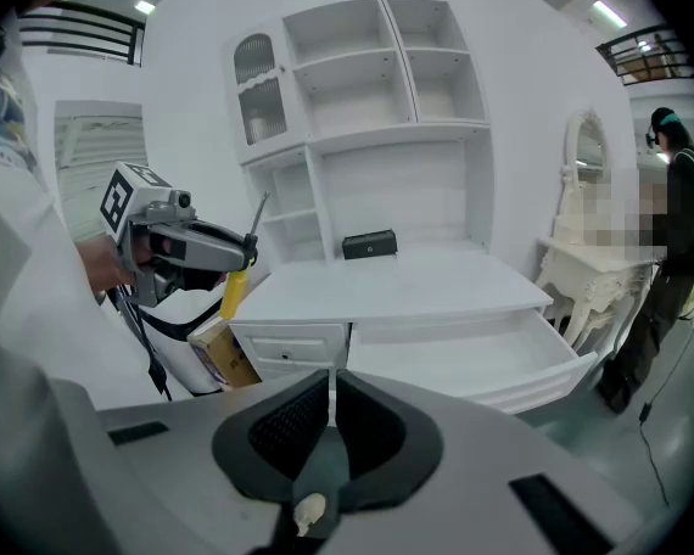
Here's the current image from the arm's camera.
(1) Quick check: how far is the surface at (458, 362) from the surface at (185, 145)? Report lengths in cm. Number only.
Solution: 181.2
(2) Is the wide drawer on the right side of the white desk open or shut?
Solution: The wide drawer on the right is pulled open.
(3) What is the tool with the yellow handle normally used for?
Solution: It looks like a screwdriver, which is normally used for turning screws.
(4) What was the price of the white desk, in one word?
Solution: Unknown
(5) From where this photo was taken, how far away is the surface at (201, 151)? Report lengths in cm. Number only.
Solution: 85.2
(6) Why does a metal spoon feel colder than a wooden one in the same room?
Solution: Metal conducts heat away from your hand faster than wood does, so it feels colder even at the same temperature.
